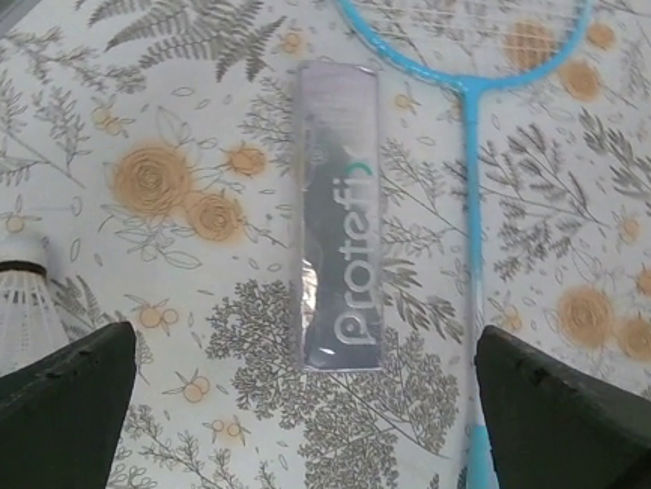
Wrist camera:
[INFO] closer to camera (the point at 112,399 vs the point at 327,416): point at 112,399
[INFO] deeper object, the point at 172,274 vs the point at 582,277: point at 582,277
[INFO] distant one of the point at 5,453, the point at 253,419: point at 253,419
